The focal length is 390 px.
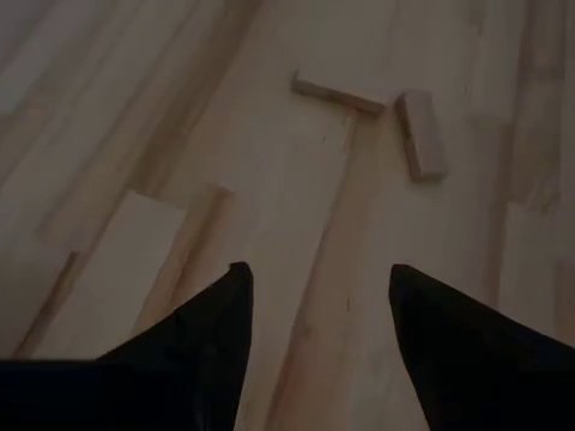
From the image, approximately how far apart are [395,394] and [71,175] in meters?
0.255

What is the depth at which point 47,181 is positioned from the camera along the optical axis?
0.253 metres

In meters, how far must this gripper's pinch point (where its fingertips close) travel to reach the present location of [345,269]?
0.162

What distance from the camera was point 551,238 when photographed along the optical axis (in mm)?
308

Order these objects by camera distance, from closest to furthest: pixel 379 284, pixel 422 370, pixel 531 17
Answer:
pixel 422 370, pixel 379 284, pixel 531 17

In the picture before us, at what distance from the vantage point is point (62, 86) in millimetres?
279

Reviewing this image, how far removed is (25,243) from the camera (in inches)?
9.35

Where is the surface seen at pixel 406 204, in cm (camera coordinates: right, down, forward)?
(9.1, -0.9, 29.5)

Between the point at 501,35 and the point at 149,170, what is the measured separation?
36.2 cm

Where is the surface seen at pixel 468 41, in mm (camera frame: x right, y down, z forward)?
(175, -168, 371)

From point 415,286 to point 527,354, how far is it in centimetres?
3.2

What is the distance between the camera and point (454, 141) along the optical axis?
0.324 meters

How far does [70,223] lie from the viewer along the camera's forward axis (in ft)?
0.807

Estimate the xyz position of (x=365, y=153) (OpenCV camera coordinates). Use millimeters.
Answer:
(62, -48, 304)

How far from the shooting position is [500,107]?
348 mm

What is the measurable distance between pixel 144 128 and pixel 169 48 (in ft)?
0.248

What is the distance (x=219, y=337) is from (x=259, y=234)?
7.74 inches

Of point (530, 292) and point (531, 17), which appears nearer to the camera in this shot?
point (530, 292)

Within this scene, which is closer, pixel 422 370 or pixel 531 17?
pixel 422 370

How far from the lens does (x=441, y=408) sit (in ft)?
0.259

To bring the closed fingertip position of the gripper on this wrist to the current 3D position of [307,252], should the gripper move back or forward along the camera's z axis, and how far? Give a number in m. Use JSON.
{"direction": "forward", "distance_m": 0.159}

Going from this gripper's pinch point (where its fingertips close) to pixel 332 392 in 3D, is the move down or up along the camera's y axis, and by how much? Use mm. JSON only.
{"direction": "down", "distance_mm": 90}

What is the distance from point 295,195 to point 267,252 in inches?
1.85

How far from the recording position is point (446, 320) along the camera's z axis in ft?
0.248

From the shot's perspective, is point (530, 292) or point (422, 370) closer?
point (422, 370)

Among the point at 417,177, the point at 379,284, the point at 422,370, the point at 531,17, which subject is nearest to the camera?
the point at 422,370

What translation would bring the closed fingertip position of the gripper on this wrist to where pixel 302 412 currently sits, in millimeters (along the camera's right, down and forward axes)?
(-2, 99, 122)
